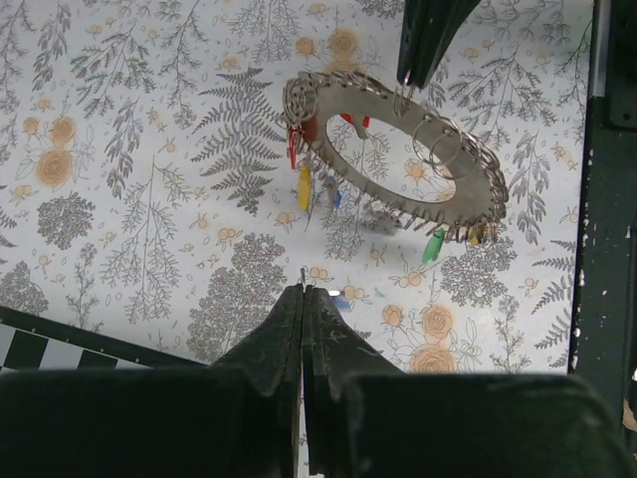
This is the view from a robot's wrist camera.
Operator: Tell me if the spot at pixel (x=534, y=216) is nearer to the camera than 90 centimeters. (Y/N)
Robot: Y
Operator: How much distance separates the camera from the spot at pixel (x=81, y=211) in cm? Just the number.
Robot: 43.1
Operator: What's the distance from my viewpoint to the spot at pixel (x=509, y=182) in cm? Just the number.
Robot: 40.1
